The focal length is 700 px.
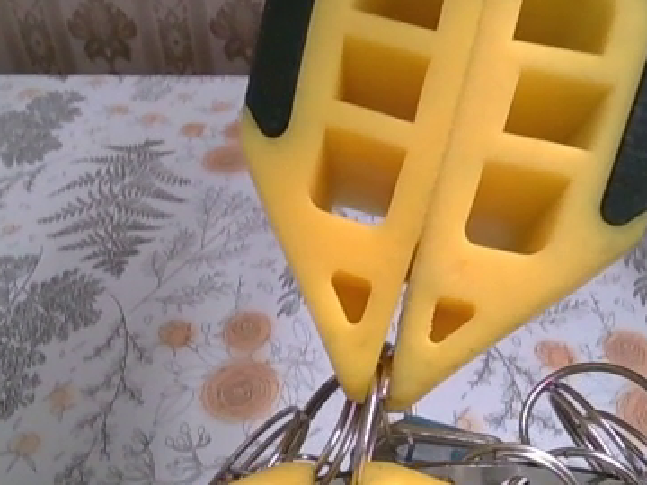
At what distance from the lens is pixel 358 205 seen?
0.10 m

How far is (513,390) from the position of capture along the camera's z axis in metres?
0.35

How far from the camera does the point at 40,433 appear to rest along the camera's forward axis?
33.8 centimetres

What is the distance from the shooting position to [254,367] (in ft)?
1.20

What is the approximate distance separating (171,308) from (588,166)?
34.4 cm

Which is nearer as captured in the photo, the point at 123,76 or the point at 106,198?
the point at 106,198

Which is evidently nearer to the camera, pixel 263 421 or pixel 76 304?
pixel 263 421

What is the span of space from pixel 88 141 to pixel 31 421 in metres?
0.27

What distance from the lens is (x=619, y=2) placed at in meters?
0.08

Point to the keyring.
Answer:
(362, 426)

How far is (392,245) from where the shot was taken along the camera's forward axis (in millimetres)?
85

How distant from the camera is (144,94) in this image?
1.992 ft

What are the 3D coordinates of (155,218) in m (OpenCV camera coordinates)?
(-0.113, -0.016, 0.468)

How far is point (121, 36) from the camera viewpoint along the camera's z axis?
26.53 inches

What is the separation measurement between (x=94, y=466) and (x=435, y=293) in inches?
11.15

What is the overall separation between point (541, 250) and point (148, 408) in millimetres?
298

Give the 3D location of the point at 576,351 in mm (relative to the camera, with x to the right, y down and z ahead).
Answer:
(131, 56, 363)

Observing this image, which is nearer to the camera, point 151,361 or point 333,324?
point 333,324
